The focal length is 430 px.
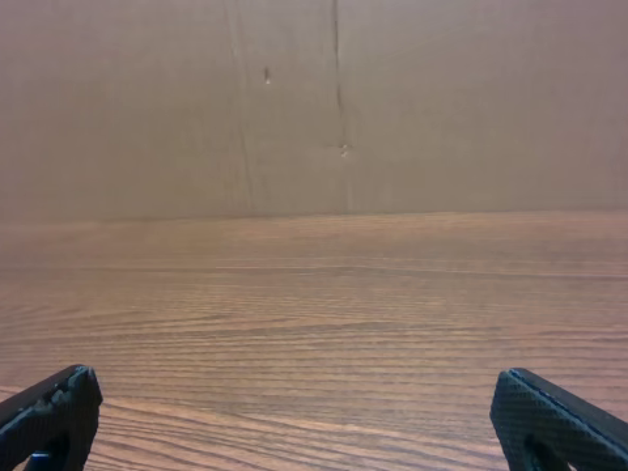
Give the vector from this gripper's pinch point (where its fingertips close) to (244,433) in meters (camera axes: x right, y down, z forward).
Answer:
(-0.047, 0.111, 0.213)

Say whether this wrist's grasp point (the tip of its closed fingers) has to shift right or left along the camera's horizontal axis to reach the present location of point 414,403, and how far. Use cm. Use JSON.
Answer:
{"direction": "right", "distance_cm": 7.9}

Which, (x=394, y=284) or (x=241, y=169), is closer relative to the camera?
(x=394, y=284)

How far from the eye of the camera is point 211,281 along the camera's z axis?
0.511 metres

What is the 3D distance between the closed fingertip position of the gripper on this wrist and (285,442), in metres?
0.233

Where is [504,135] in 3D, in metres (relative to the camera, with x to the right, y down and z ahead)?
(0.249, -0.131, 0.563)

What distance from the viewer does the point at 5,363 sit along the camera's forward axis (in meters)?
0.406

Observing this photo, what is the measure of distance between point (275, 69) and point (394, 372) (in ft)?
1.406

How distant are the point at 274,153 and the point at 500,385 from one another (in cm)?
56.8

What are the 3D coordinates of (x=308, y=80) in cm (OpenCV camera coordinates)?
(-0.8, -21.2, 57.9)

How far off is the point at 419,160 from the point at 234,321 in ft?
1.116

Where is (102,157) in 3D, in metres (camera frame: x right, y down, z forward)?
(-0.352, -0.130, 0.689)

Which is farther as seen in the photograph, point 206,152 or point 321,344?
point 206,152

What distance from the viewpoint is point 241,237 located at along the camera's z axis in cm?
61.6

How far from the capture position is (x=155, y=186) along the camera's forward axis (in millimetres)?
694

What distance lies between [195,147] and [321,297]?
342 mm

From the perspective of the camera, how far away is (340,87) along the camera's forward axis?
1.890ft

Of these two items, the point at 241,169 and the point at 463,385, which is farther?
the point at 241,169

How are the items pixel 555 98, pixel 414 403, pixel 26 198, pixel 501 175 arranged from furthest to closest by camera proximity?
pixel 26 198, pixel 501 175, pixel 555 98, pixel 414 403

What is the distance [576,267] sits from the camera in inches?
18.06

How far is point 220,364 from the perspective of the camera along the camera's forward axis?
377 millimetres

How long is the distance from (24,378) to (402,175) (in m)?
0.508

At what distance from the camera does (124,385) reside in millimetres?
364

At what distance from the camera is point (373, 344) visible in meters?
0.381

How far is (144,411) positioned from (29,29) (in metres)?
0.611

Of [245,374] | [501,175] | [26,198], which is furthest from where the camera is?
[26,198]

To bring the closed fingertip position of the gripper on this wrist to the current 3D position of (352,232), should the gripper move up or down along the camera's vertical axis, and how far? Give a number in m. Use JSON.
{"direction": "up", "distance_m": 0.039}
